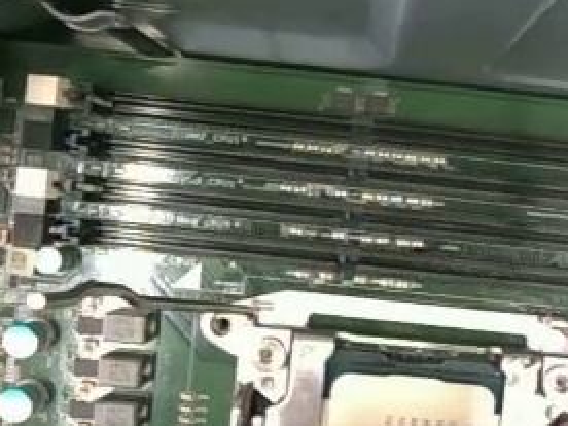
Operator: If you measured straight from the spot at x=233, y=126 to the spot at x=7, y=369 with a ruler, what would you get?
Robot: 81 mm.
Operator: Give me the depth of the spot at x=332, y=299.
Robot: 198 mm.
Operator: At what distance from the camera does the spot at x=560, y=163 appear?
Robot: 192 mm.
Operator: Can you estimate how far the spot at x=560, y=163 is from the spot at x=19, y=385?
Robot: 140 mm.
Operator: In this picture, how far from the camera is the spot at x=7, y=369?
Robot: 206 mm.
